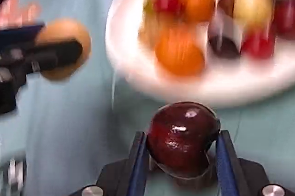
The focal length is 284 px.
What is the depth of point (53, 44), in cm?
15.7
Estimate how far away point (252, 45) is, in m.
0.241
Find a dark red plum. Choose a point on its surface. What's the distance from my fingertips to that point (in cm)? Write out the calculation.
Where the fingertips would meet: pixel (186, 146), depth: about 12.9 cm
Dark red plum: pixel (182, 143), depth: about 10.8 cm
Forward = object depth - fingertip depth = 10.8 - 12.9 = -2.1 cm
Right of the fingertips: about -0.2 cm
Down from the fingertips: about -0.7 cm
Straight-line distance = sqrt(forward^2 + right^2 + down^2) = sqrt((-2.1)^2 + (-0.2)^2 + (-0.7)^2) = 2.2 cm
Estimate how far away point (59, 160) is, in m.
0.254
